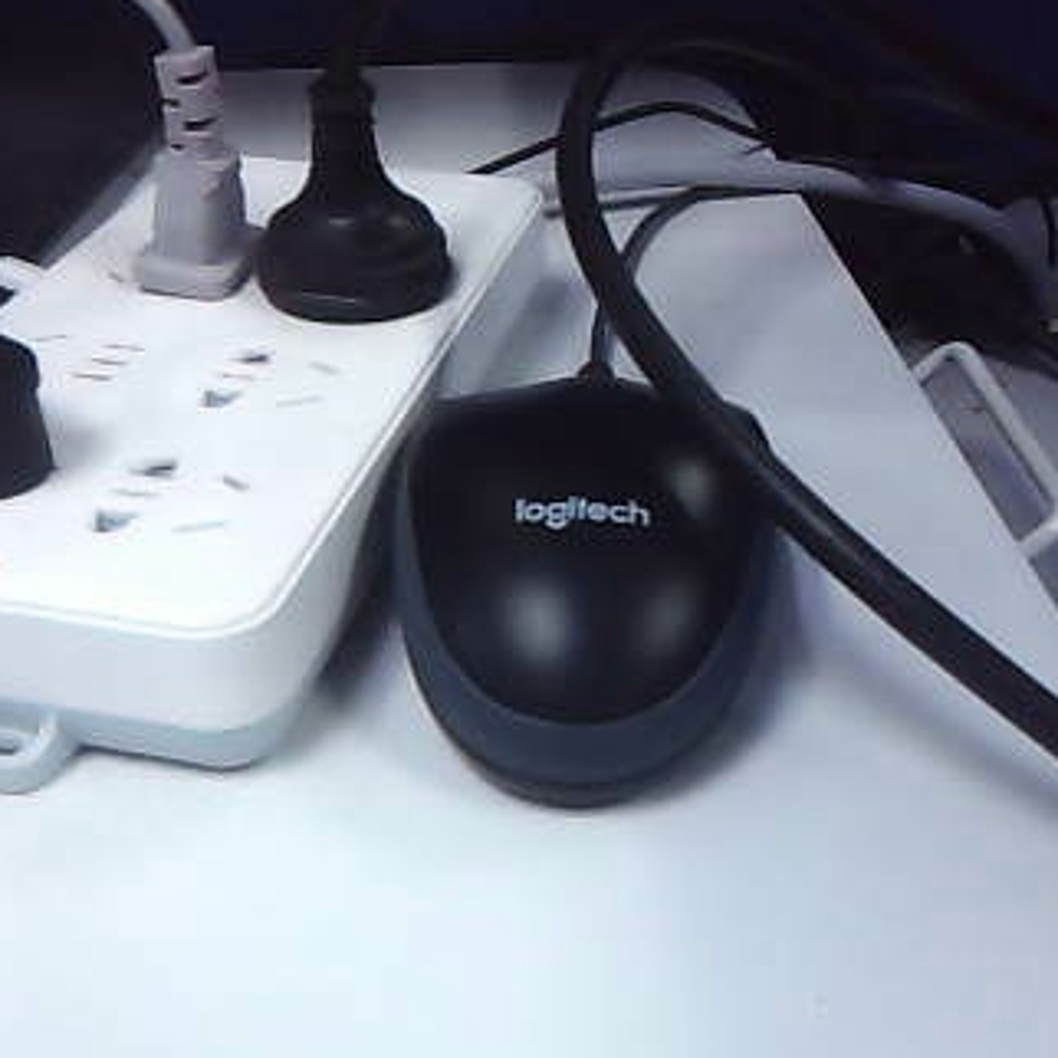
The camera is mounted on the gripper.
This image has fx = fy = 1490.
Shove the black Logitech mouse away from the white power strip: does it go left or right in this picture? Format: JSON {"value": "right"}
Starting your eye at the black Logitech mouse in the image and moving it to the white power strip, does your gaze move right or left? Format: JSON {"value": "left"}
